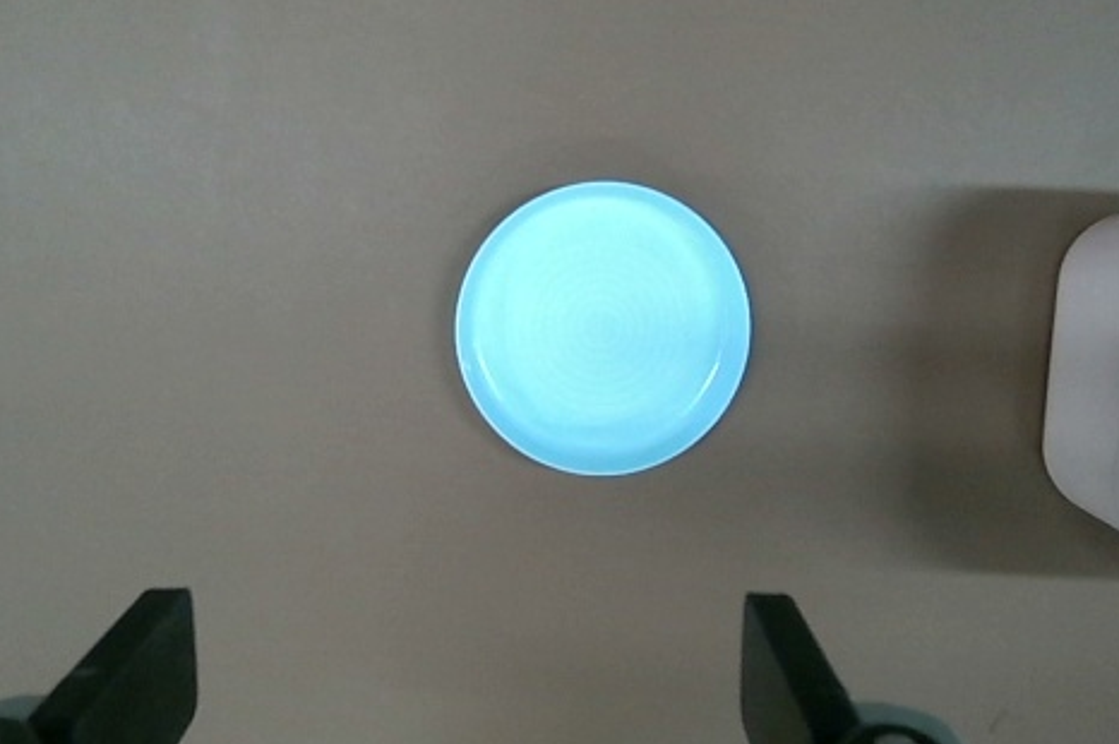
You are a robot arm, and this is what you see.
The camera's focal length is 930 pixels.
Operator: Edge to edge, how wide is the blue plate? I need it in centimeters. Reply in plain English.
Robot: Maybe 18.6 centimeters.
